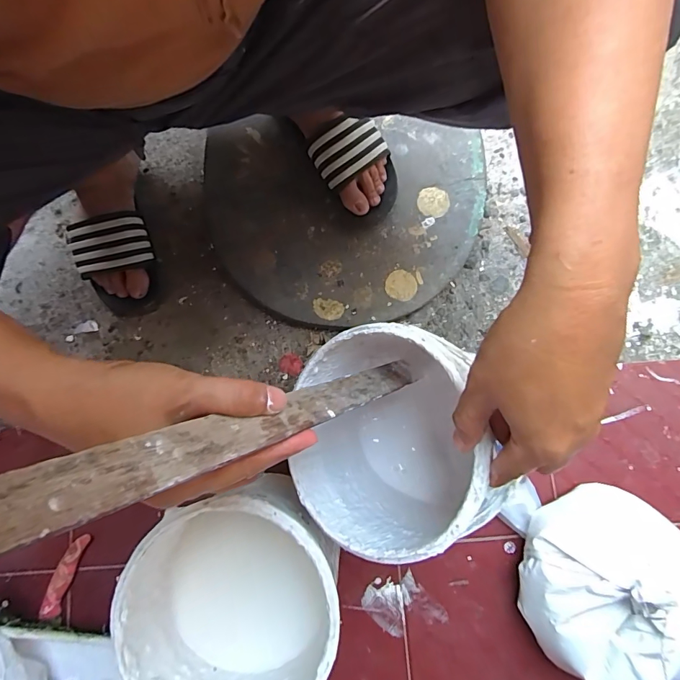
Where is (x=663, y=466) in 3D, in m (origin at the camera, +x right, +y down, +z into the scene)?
(0.410, 0.160, 0.519)

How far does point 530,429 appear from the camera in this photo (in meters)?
0.21

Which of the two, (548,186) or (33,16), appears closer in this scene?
(548,186)

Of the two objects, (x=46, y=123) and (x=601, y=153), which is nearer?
(x=601, y=153)

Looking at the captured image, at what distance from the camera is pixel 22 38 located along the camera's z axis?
0.734 feet

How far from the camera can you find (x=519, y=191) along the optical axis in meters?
0.63

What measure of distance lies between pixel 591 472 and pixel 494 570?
174 mm

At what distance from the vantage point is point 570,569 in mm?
423

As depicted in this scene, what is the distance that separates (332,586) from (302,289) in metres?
0.36

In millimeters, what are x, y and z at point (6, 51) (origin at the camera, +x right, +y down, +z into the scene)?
(-190, -164, 233)

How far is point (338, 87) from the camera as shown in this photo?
33.9 centimetres

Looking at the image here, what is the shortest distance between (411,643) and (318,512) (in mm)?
277

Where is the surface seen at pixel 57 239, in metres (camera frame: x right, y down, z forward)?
(-0.435, -0.155, 0.632)

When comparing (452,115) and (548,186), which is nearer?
(548,186)

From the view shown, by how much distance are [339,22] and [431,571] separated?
0.57 m

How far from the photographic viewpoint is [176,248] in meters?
0.61

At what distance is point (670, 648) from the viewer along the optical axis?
381 mm

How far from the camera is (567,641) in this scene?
1.371 feet

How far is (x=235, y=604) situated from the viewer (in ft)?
1.39

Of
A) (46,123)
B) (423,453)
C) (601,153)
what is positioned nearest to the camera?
(601,153)

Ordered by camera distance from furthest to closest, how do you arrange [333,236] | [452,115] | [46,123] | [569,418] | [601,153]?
[333,236]
[46,123]
[452,115]
[569,418]
[601,153]

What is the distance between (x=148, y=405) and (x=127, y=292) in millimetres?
434

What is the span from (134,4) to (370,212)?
39.2 centimetres
